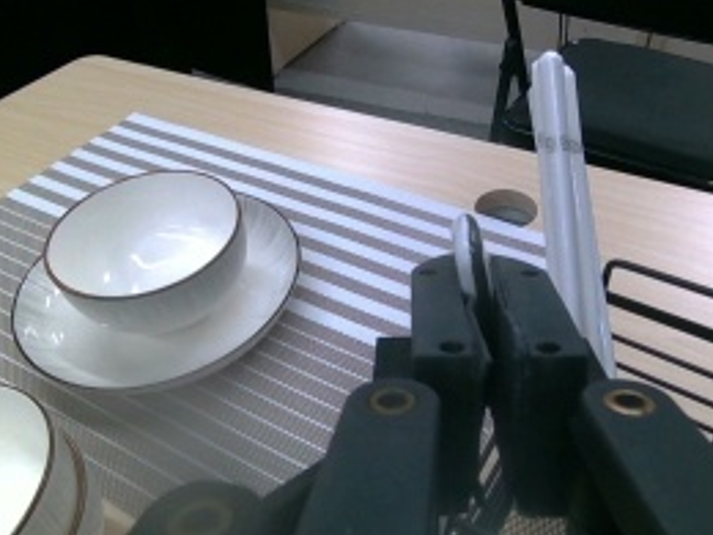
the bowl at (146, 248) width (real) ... 11.1 cm.
